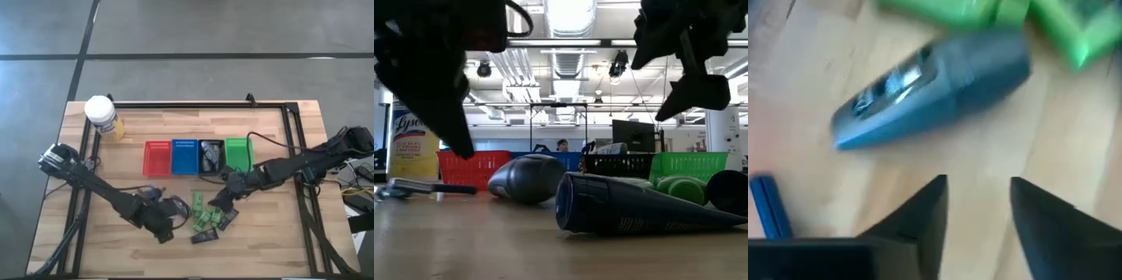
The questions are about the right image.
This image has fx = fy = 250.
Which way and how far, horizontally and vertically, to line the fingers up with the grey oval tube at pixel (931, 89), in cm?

Left: 2.2cm; up: 3.8cm.

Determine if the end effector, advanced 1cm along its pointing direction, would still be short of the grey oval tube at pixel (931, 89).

Yes.

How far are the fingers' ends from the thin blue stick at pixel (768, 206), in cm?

12.5cm.

